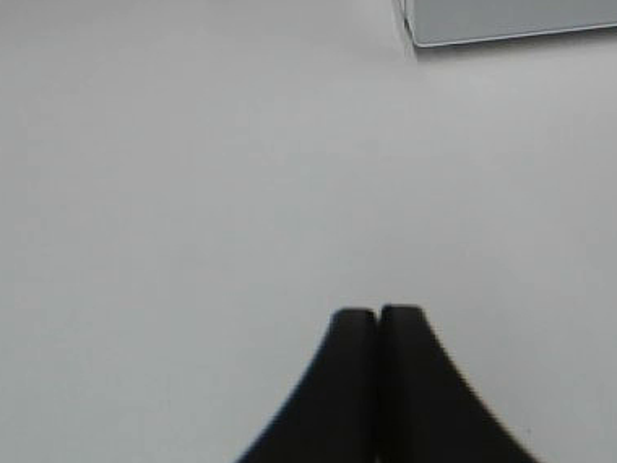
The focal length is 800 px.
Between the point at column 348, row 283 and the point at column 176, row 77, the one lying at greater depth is the point at column 176, row 77.
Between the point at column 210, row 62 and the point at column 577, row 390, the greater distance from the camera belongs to the point at column 210, row 62.
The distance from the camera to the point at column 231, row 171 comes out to 0.489m.
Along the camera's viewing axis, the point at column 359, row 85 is 0.523m out.
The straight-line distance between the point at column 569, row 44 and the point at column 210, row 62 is 0.247m.
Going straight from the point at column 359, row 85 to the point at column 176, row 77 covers 0.125m.
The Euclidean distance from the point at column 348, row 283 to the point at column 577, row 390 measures 0.127m.
